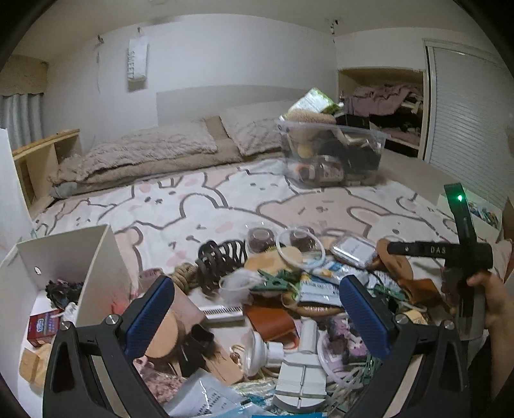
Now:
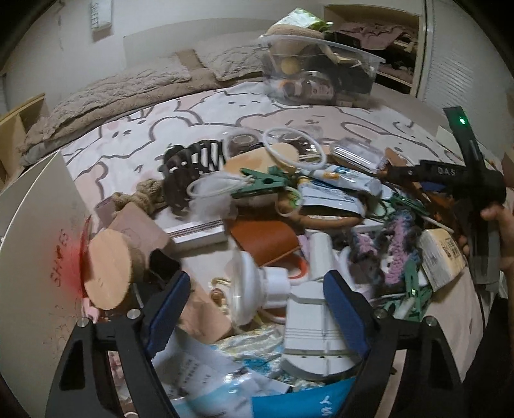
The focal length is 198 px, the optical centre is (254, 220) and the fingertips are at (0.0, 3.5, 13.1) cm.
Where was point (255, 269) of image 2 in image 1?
[262, 343]
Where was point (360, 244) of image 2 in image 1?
[337, 329]
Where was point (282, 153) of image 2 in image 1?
[289, 256]
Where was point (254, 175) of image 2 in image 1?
[267, 276]
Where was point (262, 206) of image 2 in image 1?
[271, 296]
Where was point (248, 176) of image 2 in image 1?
[263, 277]
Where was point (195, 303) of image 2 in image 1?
[219, 360]
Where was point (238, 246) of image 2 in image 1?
[252, 324]
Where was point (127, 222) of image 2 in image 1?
[174, 302]
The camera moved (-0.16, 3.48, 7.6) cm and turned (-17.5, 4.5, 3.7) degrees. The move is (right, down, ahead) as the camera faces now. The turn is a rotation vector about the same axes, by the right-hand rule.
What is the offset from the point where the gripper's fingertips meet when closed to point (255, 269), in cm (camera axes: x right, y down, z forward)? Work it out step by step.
Same point in image 1: (262, 343)
Lens distortion: too large to triangulate
Estimated depth ≈ 12.0 cm
Right of the camera = (x - centre x) * depth / focal length = (255 - 254) * 12.0 / 198 = 0.1 cm
Down from the camera = (y - centre y) * depth / focal length = (269 - 220) * 12.0 / 198 = 3.0 cm
From the fingertips = (right, down, depth) - fingertips = (0.1, 3.0, 12.0) - (0.0, 3.5, 13.1) = (0.1, -0.5, -1.1) cm
Between the fingers? yes
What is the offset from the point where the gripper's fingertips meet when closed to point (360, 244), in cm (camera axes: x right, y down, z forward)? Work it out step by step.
Same point in image 1: (337, 329)
Lens distortion: too large to triangulate
Estimated depth ≈ 13.5 cm
Right of the camera ≈ 8.1 cm
Down from the camera ≈ 1.8 cm
From the fingertips = (right, down, depth) - fingertips = (8.1, 1.8, 13.5) - (0.0, 3.5, 13.1) = (8.1, -1.7, 0.4) cm
Between the fingers? no
